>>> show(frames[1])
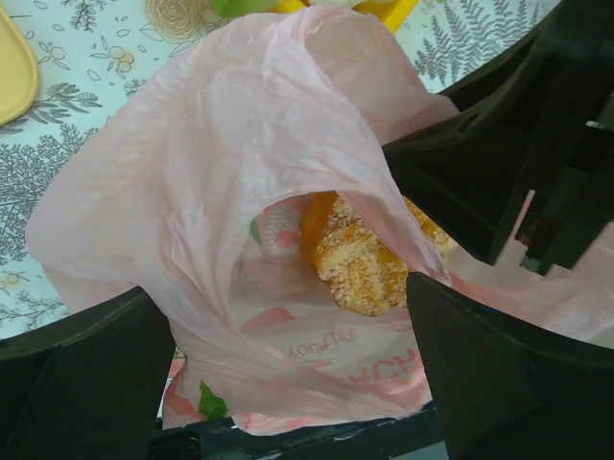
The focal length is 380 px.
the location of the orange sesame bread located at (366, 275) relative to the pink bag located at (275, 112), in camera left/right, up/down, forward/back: 57mm to the right, 69mm down and 162mm forward
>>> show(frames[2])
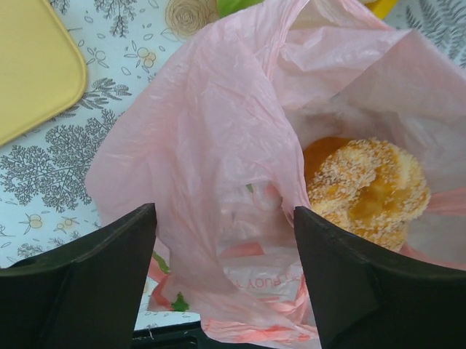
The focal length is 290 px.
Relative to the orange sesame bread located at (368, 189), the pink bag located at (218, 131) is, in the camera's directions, 135mm to the left, 33mm up and 127mm back.
